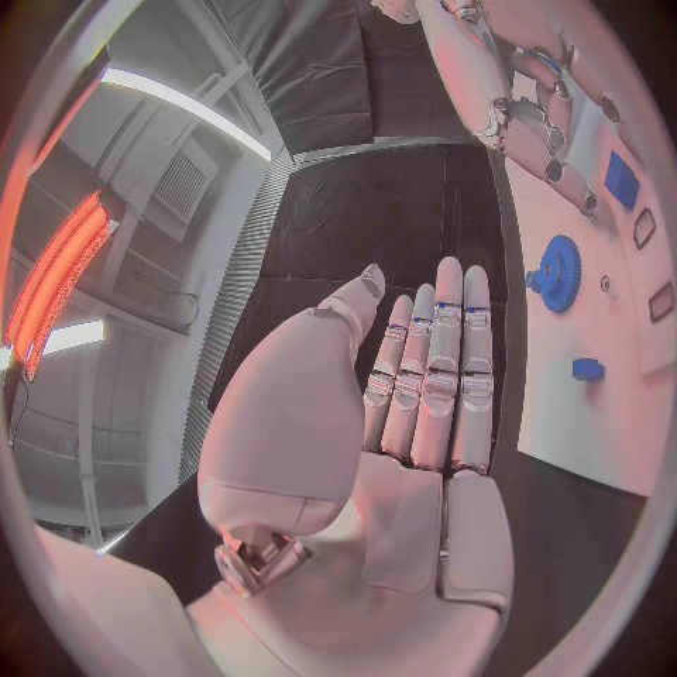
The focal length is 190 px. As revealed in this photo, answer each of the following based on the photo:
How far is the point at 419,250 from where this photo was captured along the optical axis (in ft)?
2.306

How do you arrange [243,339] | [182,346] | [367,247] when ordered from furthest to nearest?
[182,346], [243,339], [367,247]

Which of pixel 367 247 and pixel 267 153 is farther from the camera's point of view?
pixel 267 153

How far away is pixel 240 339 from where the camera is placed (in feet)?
3.383

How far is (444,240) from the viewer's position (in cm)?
66.1

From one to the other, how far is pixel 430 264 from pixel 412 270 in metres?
0.076

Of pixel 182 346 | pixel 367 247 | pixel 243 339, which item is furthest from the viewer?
pixel 182 346

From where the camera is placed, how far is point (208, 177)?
1467 mm

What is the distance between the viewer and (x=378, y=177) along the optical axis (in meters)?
0.871

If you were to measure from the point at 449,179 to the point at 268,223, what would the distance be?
117.3 cm

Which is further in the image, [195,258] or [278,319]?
[195,258]

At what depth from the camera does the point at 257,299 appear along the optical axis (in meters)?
1.057

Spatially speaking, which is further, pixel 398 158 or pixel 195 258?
pixel 195 258

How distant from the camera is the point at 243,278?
1202mm

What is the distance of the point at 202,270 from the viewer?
4.637 ft

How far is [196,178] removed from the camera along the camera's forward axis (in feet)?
4.448

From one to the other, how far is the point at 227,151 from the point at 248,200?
946mm

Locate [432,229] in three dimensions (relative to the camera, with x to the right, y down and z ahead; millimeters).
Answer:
(379, -376, 692)

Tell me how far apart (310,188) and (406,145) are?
2.060ft

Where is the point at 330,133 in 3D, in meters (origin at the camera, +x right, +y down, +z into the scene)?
(-0.071, -1.074, 0.950)

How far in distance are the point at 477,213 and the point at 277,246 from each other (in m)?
1.078

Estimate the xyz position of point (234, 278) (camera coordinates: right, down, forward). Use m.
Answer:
(-0.787, -0.370, 1.245)

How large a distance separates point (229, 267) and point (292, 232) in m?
0.660
